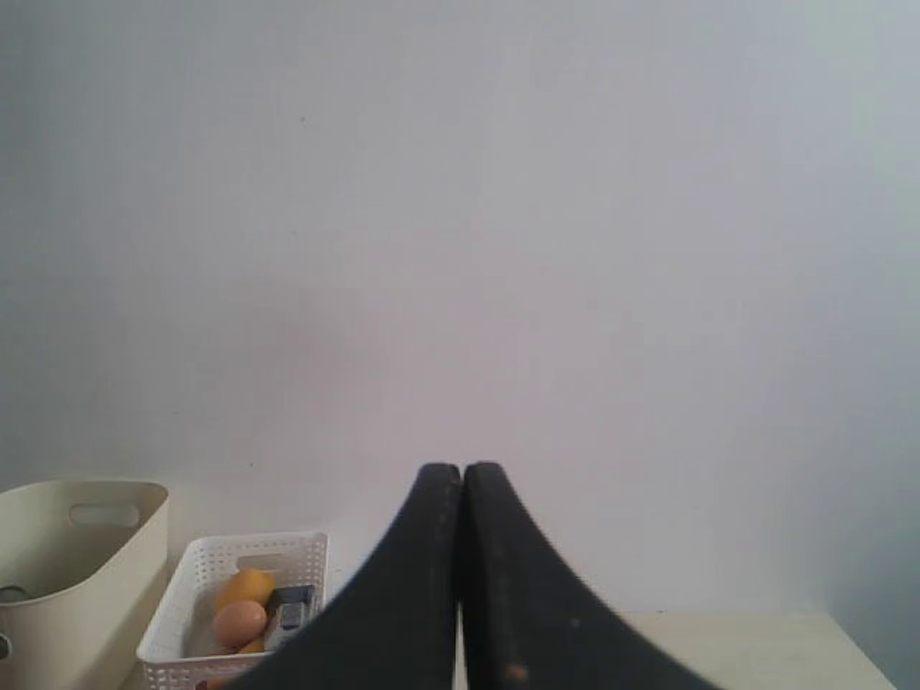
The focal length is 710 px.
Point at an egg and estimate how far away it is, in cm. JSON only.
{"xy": [240, 621], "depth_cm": 68.5}
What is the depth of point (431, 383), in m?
0.75
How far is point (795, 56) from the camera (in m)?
0.68
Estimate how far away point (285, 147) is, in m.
0.71
